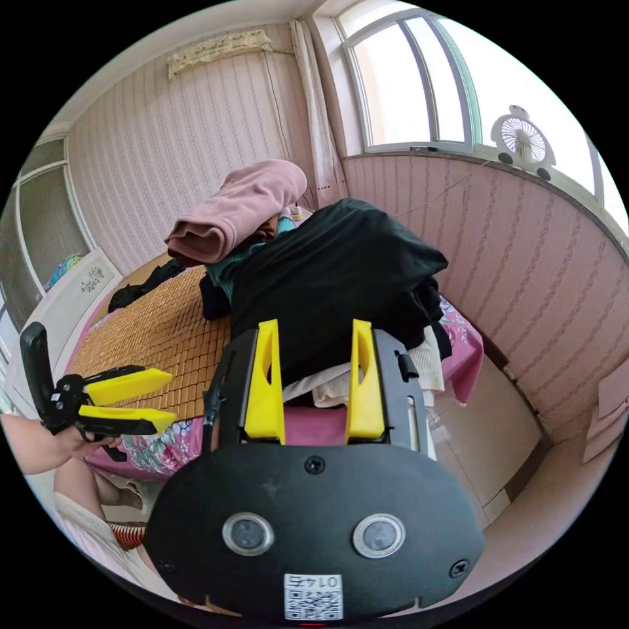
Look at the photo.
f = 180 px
Seen from the camera, the point at (x=257, y=198) lies at a depth of 36.4 centimeters.
The depth of the point at (x=387, y=420) is 6.1 centimeters.
Measured from the camera, the farther of the point at (x=162, y=286) and the point at (x=244, y=190) is the point at (x=162, y=286).
As the crow flies, the point at (x=387, y=420) to the point at (x=257, y=198) is 47.5 centimeters.
Relative to the camera, the point at (x=259, y=401) sits at a depth of 6.8 centimeters.
Between the point at (x=178, y=455) and the point at (x=189, y=203), the nearer to the camera turns out to be the point at (x=178, y=455).
